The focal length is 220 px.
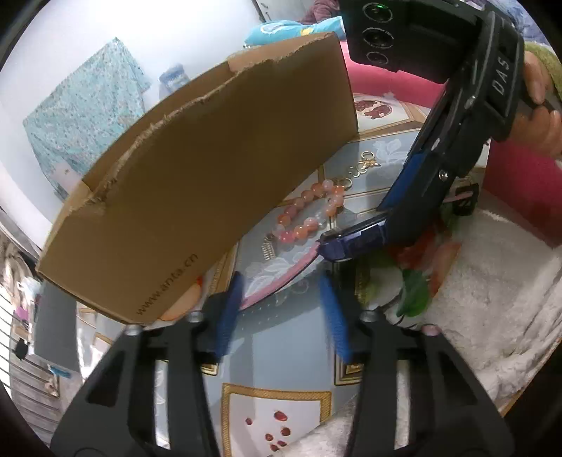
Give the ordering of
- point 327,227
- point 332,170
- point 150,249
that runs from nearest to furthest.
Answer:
point 150,249 → point 327,227 → point 332,170

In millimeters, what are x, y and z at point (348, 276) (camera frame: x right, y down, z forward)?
(40, 31, 121)

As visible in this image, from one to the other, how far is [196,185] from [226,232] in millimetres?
47

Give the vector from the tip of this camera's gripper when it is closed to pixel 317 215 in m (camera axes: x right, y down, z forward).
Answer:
(0.026, -0.041, 0.026)

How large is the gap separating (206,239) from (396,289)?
0.426 ft

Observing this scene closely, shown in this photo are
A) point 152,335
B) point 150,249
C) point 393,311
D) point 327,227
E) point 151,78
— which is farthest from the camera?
point 151,78

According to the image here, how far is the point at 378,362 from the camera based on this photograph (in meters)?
0.052

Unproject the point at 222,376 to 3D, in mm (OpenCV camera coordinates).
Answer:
(-37, 96, 107)

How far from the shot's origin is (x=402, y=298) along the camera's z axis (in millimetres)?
103

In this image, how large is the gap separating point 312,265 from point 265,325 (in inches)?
1.89

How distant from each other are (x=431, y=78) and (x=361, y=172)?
0.361ft

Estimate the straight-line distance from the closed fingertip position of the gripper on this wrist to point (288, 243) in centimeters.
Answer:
3.1

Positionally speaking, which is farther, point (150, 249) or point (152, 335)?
point (150, 249)

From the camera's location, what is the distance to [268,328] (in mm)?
119

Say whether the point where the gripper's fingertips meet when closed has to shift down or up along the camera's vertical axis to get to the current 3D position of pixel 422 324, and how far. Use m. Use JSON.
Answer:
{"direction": "down", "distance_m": 0.020}

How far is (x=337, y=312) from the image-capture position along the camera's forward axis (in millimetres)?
84

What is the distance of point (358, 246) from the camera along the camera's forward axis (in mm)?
102

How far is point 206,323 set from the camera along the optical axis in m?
0.076

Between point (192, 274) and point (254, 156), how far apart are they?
101 mm

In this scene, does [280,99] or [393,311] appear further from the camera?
[280,99]

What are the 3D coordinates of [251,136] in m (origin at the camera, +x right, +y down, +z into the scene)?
(-0.020, -0.057, 0.131)

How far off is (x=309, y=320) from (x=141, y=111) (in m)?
2.182

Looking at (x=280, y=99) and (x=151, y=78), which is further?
(x=151, y=78)

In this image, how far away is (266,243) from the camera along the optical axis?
159 mm

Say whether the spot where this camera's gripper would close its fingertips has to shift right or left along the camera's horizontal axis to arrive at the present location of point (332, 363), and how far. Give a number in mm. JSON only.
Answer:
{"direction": "right", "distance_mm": 27}

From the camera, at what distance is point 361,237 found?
0.326 ft

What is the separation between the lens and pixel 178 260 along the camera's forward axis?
5.54 inches
